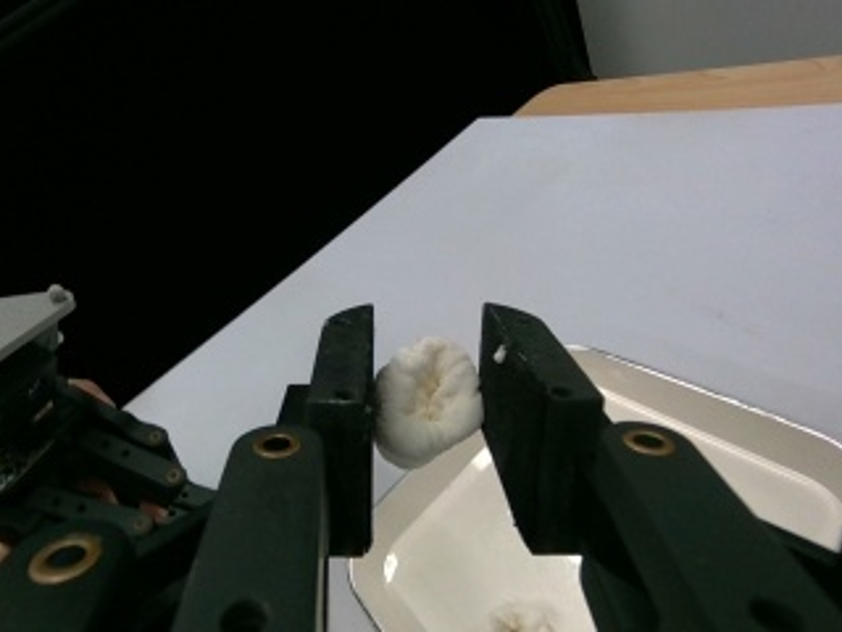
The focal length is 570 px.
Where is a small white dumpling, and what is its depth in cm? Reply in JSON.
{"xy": [427, 398], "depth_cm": 8.8}
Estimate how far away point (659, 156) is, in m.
0.384
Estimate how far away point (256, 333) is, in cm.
50.0
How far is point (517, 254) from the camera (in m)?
0.386
